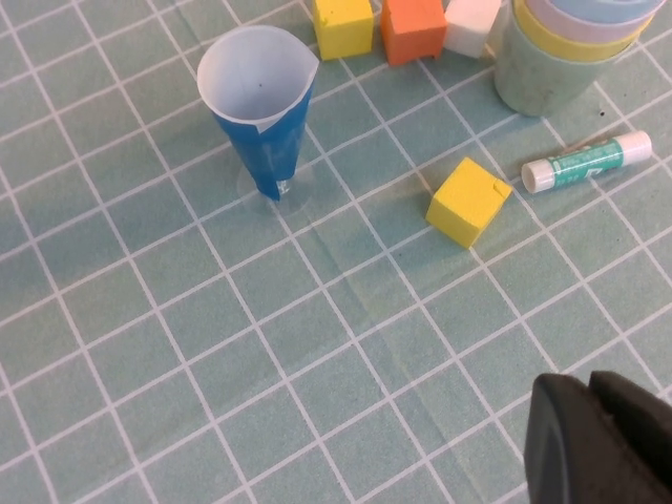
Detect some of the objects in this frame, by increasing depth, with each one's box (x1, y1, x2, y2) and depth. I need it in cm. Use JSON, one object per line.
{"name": "blue cup", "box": [197, 26, 319, 201], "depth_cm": 34.4}
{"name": "pink cup", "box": [526, 0, 655, 44], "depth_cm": 34.8}
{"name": "yellow cup", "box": [514, 0, 648, 62], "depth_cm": 36.4}
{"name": "yellow cube", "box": [426, 159, 512, 248], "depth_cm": 38.2}
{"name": "green cup", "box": [495, 12, 628, 117], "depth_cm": 40.3}
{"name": "glue stick", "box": [522, 131, 652, 193], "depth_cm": 41.5}
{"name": "orange cube", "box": [381, 0, 447, 65], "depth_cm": 42.4}
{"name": "yellow cube", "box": [313, 0, 374, 60], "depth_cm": 42.5}
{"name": "white cube", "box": [444, 0, 501, 58], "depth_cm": 43.2}

